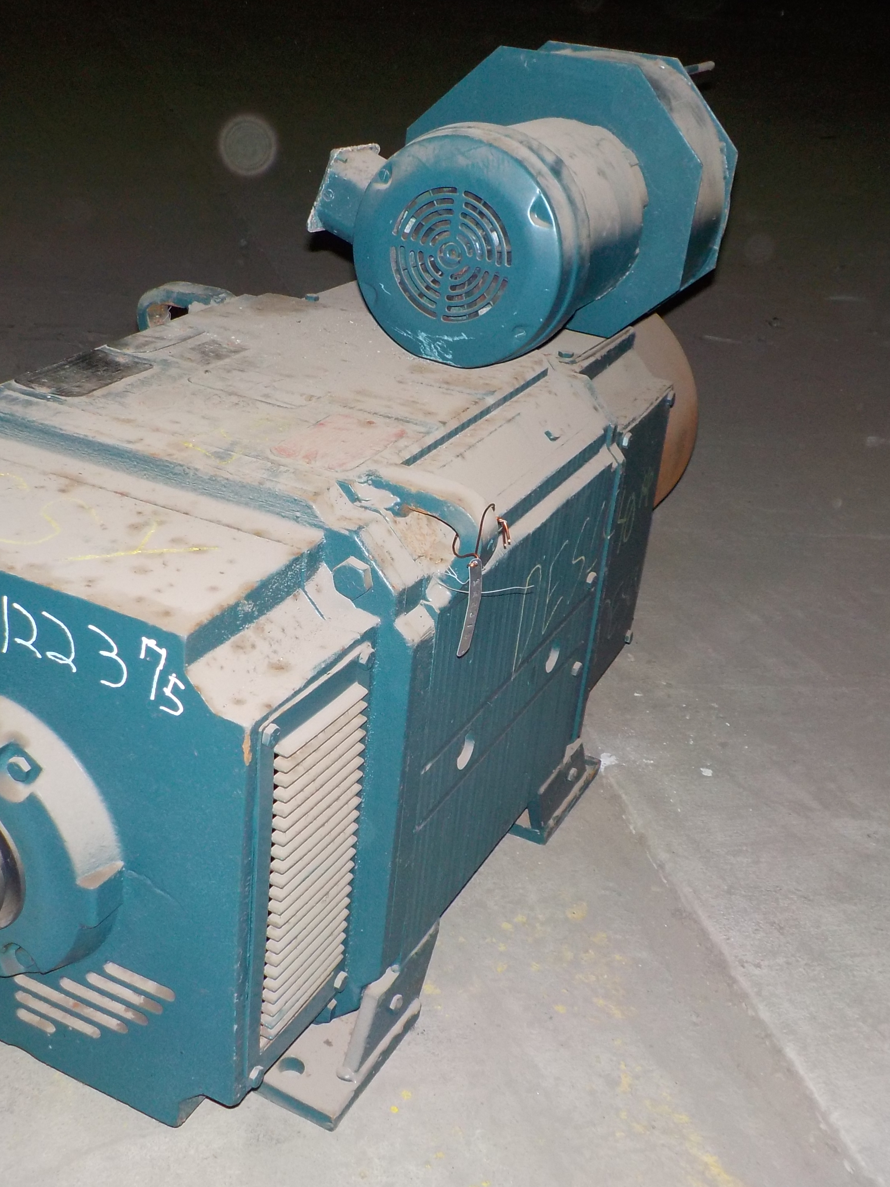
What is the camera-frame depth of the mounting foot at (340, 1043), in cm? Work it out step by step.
Edges: (439, 924), (273, 1102)
Physical span across the view ≈ 19.5 cm
Span in the image = √((439 - 273)² + (1102 - 924)²) = 243 px
Focal length ≈ 1370 px
Depth = focal length · physical span / span in the image = 1370 · 19.5 / 243 = 109.9 cm
